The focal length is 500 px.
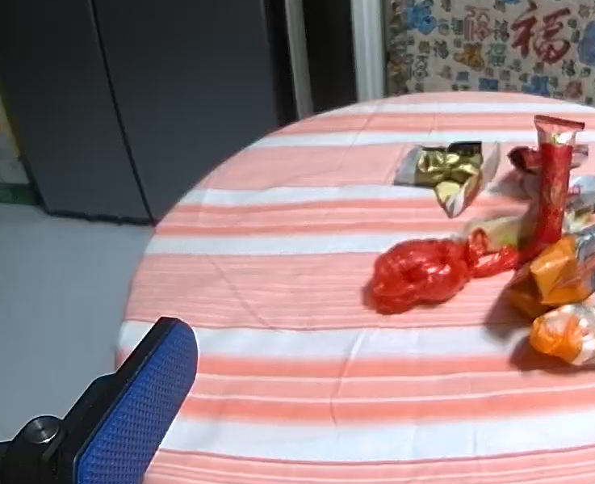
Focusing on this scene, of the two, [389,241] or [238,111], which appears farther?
[238,111]

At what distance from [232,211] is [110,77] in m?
0.668

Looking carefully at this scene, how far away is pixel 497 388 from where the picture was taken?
0.290 meters

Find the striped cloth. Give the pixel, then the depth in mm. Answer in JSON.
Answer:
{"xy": [408, 455], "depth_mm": 263}

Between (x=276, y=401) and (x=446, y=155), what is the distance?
0.283 meters

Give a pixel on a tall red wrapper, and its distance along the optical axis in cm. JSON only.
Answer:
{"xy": [553, 180], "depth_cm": 32.9}

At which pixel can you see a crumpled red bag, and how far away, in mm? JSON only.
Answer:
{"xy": [420, 273], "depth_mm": 337}

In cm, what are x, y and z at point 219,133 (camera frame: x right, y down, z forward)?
(-15.9, -21.1, 97.1)

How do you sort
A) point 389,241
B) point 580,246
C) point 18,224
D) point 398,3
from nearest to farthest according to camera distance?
point 580,246 < point 389,241 < point 398,3 < point 18,224

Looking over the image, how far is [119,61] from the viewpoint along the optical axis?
3.019 ft

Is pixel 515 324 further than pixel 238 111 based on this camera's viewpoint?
No

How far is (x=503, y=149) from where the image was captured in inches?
19.88

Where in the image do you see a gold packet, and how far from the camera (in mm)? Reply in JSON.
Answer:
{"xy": [448, 168], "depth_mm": 449}

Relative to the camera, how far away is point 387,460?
0.263m

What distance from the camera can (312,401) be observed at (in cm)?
30.4

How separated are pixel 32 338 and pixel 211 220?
2.773 ft

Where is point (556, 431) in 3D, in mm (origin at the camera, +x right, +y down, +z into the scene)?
(149, 120, 256)

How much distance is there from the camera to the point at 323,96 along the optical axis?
89.5 centimetres

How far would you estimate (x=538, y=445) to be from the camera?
9.89 inches

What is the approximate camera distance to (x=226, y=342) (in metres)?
0.347

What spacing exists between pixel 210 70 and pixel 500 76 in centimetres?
55.2
